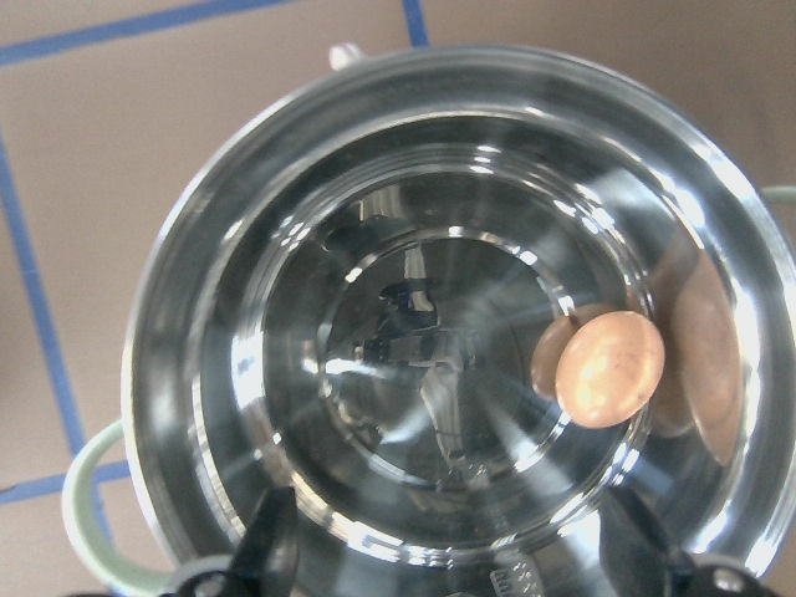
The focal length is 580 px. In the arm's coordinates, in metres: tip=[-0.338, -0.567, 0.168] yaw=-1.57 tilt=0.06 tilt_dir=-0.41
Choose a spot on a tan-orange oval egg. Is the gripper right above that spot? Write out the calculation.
Tan-orange oval egg: pixel (610, 372)
Spot straight below the gripper: (419, 401)
Offset right in the image ~ 0.088 m
Offset up in the image ~ 0.018 m
Image right, in the arm's axes = (cos(yaw), sin(yaw)) = (cos(-1.57), sin(-1.57)) = (0.001, -1.000)
Image up, in the arm's axes = (-sin(yaw), cos(yaw)) = (1.000, 0.001)
Move = offset right * image right + offset up * image up = 0.088 * (0.001, -1.000) + 0.018 * (1.000, 0.001) = (0.018, -0.088) m
Target = tip + move = (-0.338, -0.567) + (0.018, -0.088) = (-0.320, -0.655) m
Distance to move = sqrt(0.018**2 + (-0.088)**2) = 0.090 m
Lined up (within 0.02 m)? 0.090 >= 0.02, so no
